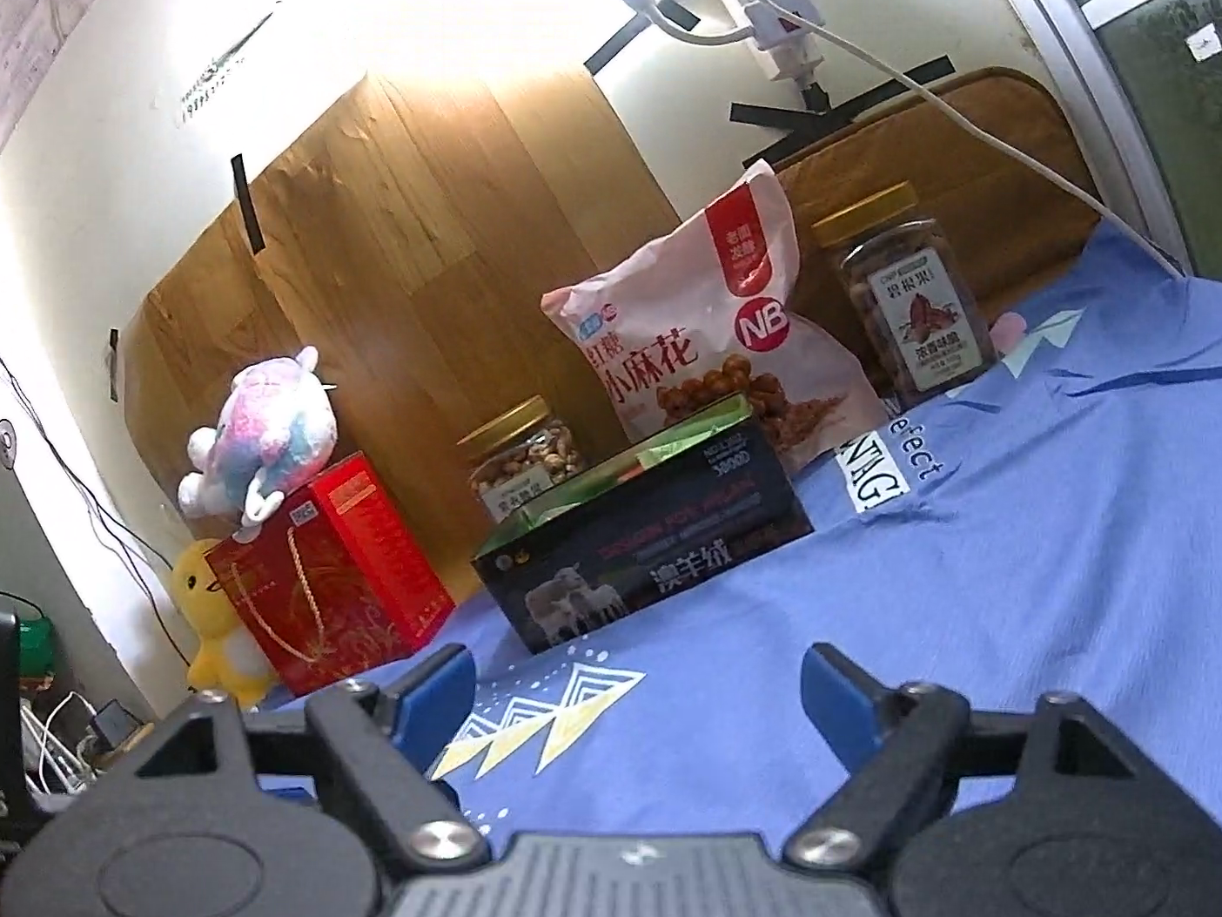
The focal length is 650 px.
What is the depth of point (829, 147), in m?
0.49
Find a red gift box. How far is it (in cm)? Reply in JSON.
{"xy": [335, 588], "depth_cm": 58.5}
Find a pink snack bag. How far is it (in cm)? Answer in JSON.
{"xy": [688, 325], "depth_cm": 50.4}
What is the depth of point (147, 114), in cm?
55.1
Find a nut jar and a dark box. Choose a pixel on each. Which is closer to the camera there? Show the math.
Nut jar: pixel (523, 450), depth ≈ 55.8 cm
Dark box: pixel (702, 497), depth ≈ 38.5 cm
Comparison: 38.5 < 55.8
Closer: dark box
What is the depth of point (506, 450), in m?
0.56
